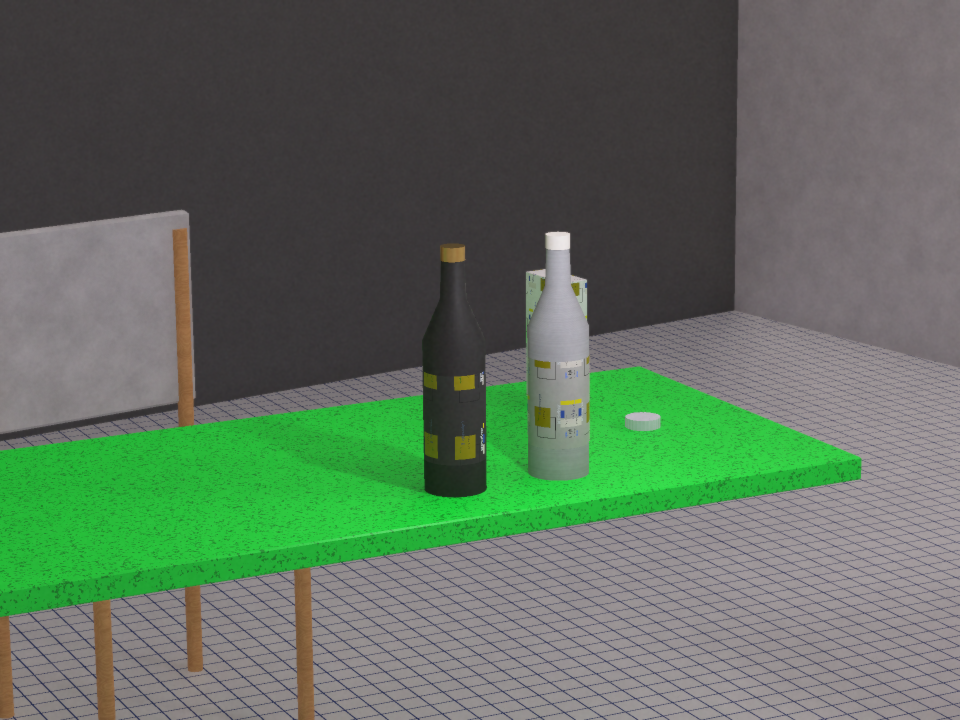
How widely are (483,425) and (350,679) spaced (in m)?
1.685

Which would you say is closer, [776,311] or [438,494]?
[438,494]

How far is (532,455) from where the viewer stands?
3256mm

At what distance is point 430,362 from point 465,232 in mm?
3971

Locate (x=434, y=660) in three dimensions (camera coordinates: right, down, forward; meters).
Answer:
(-0.084, 0.554, 4.866)

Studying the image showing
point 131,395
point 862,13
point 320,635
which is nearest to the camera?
point 131,395

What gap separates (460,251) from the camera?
123.41 inches

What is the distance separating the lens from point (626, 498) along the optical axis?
318.8 centimetres

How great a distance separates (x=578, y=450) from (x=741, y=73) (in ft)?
14.639

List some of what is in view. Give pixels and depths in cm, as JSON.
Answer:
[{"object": "bottle", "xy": [558, 373], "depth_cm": 321.3}]

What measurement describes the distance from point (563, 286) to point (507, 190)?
397.1 centimetres

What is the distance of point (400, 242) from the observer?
6.987 meters

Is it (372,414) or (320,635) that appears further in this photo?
(320,635)

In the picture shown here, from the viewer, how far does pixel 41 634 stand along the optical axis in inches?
197.92

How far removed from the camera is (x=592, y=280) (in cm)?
740.0

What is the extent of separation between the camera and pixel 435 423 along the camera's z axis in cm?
316.4

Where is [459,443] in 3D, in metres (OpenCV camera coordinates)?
(-0.025, 0.100, 3.163)

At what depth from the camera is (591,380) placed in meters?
3.738
